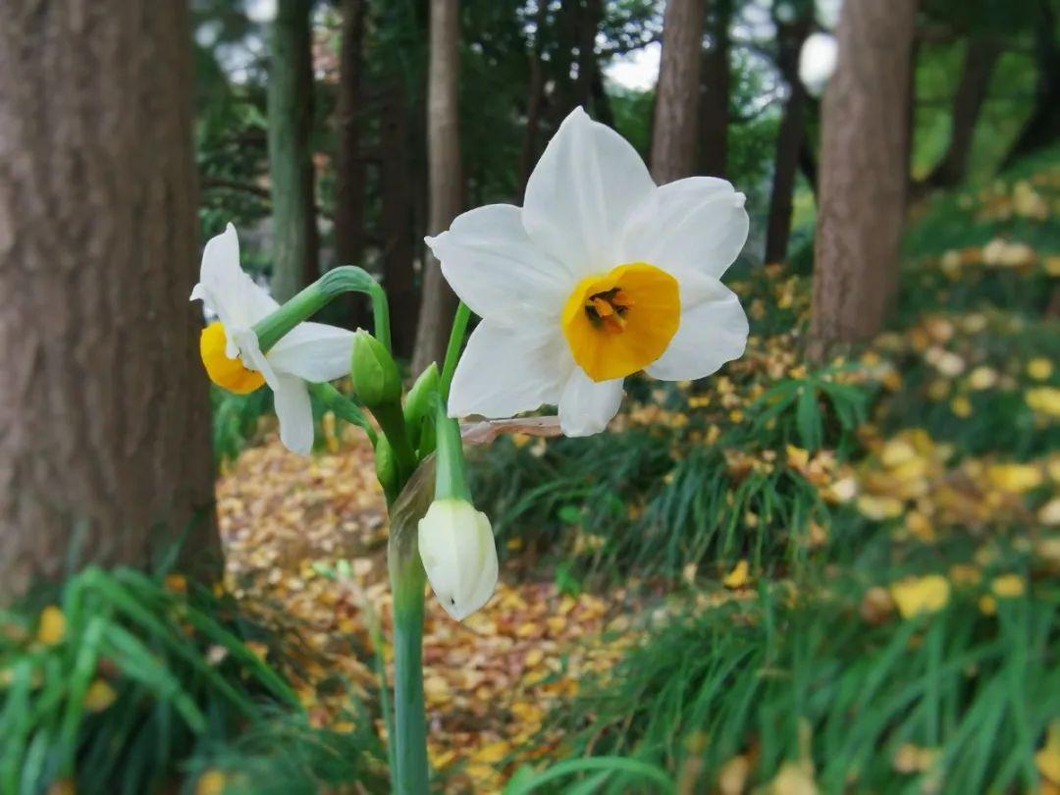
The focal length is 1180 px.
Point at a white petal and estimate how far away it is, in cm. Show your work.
Position in the image: (584, 193)
Endpoints: (569, 265), (597, 123)
Size in pixels = √((597 − 569)² + (265 − 123)²) = 145 px
Actual size ≈ 1.8 cm
Depth = focal length × actual size / size in pixels = 1180 × 1.8 / 145 = 14.6 cm
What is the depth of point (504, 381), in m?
0.142
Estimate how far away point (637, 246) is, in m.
0.148
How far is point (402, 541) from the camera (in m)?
0.150
